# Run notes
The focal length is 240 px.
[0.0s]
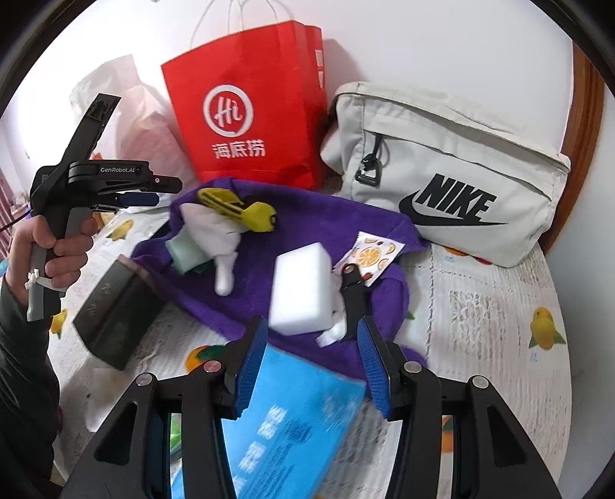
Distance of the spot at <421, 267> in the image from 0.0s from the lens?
26.4 cm

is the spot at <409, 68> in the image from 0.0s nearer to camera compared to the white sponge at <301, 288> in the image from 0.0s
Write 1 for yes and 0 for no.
0

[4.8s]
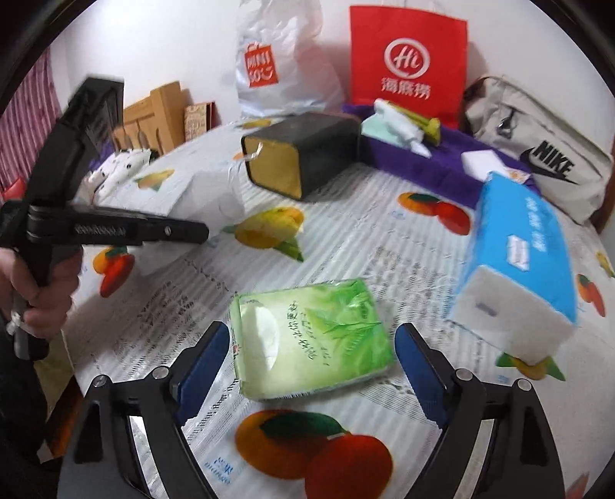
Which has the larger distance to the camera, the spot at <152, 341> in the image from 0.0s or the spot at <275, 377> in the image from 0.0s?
the spot at <152, 341> in the image from 0.0s

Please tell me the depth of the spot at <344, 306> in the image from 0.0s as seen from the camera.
21.4 cm

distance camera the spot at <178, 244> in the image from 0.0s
28.2 cm

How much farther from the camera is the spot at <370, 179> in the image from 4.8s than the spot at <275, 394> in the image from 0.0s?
12.1 cm

